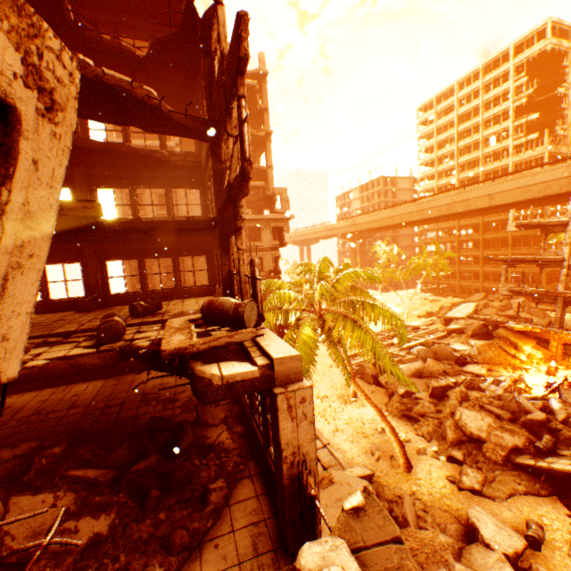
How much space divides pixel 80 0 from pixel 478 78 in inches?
2696

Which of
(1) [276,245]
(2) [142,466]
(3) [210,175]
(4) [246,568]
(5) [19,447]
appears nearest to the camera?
(4) [246,568]

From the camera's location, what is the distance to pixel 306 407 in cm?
432

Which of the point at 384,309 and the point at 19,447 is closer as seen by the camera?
the point at 19,447

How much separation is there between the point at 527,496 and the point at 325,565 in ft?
53.8

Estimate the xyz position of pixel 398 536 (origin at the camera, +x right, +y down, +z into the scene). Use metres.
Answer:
(0.87, 1.94, 2.21)

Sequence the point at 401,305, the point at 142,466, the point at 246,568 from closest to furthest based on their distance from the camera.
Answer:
the point at 246,568 < the point at 142,466 < the point at 401,305

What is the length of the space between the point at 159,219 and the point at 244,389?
607 centimetres

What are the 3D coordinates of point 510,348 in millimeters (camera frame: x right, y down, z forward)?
(19566, 5463, 24797)

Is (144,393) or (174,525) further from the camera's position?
(144,393)

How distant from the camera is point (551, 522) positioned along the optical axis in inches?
440

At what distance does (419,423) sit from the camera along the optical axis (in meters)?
17.4

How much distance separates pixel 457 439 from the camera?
15484 mm

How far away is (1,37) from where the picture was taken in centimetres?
109

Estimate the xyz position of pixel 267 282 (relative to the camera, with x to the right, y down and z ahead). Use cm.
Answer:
(-96, -16, 1504)

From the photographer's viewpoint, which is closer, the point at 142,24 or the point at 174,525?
the point at 174,525

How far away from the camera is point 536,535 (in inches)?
400

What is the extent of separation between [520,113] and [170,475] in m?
71.1

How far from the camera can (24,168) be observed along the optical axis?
4.30 ft

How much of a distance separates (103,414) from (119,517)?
5.35 m

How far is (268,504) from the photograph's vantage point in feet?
17.5

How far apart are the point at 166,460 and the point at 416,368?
918 inches

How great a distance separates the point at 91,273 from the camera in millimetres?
11656
